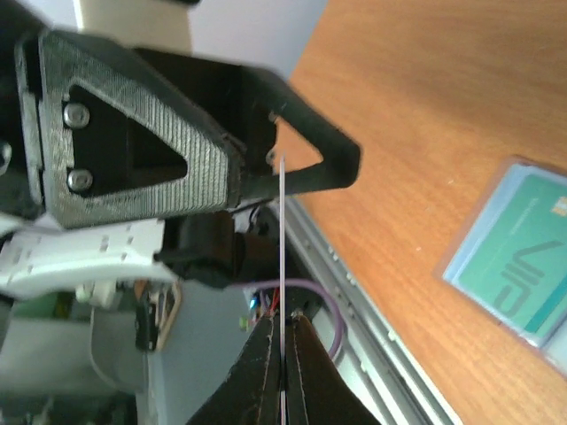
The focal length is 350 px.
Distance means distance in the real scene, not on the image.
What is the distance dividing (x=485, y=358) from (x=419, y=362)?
5.1 cm

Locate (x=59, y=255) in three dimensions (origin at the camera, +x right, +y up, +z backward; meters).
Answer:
(-0.240, -0.049, -0.375)

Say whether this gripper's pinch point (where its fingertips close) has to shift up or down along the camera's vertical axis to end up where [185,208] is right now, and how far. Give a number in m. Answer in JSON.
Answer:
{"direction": "up", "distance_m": 0.034}

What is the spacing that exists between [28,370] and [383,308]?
3.27m

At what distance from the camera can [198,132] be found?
85 mm

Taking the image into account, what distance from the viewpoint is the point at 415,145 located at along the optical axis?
0.32m

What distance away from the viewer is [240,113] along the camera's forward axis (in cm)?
16.4

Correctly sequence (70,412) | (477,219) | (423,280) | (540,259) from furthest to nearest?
(70,412)
(423,280)
(477,219)
(540,259)

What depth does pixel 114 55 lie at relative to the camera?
102 mm

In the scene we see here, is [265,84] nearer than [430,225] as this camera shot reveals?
Yes

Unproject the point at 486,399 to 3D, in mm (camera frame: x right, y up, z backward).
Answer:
(133, -123, -223)

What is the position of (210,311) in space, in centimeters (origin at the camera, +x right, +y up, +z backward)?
(-12.2, -17.5, -60.1)

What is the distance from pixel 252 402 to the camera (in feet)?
0.18

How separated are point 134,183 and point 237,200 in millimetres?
65

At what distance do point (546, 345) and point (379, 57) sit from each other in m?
0.32

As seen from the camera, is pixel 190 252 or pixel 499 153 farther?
pixel 190 252

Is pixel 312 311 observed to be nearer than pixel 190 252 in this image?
No

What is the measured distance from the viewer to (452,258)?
26.5 centimetres

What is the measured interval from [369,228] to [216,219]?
6.34 inches

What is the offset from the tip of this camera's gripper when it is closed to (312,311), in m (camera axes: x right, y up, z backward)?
(0.033, -0.075, -0.278)

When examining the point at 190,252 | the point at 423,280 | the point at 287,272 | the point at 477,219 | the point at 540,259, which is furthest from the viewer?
the point at 287,272

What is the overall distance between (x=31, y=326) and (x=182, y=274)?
2902mm

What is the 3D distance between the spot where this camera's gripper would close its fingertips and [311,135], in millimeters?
75

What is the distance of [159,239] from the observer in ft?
1.20

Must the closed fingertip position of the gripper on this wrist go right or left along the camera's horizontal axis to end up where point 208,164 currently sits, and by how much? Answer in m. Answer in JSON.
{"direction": "left", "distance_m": 0.018}

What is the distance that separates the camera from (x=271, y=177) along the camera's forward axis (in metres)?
0.16

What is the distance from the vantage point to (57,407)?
109.64 inches
